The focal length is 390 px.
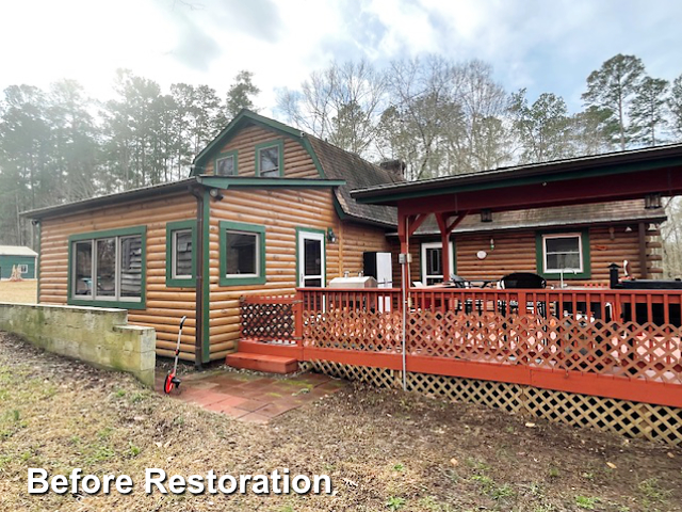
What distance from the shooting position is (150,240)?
689 cm

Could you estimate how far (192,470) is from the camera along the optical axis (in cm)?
287

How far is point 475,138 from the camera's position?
20.6 metres

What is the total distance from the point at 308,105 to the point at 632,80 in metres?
16.1

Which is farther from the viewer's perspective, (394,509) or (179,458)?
(179,458)

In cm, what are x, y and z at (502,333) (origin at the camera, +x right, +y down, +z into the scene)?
(186, 89, 445)

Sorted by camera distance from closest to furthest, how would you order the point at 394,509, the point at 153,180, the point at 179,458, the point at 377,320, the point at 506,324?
the point at 394,509 < the point at 179,458 < the point at 506,324 < the point at 377,320 < the point at 153,180

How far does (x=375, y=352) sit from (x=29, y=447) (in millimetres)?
3654

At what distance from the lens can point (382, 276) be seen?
35.1ft

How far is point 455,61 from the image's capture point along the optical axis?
69.7ft

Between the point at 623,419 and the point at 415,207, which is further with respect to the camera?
the point at 415,207

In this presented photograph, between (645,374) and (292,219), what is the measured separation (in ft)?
20.5

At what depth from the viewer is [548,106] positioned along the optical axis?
19.3 m

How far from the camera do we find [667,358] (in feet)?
12.1

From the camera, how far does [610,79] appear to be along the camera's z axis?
18.5 meters

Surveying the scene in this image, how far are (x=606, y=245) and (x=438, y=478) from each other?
867cm

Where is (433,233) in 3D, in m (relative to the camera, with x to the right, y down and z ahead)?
(2.64, -0.66, 11.05)

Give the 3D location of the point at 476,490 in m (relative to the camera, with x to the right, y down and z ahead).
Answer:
(0.97, 1.68, 2.77)

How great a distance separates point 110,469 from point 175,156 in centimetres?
2885

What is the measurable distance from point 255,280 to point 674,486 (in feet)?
19.7

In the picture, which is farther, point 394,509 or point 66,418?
point 66,418

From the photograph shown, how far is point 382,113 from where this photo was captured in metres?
22.0

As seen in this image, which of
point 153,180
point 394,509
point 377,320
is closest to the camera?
point 394,509
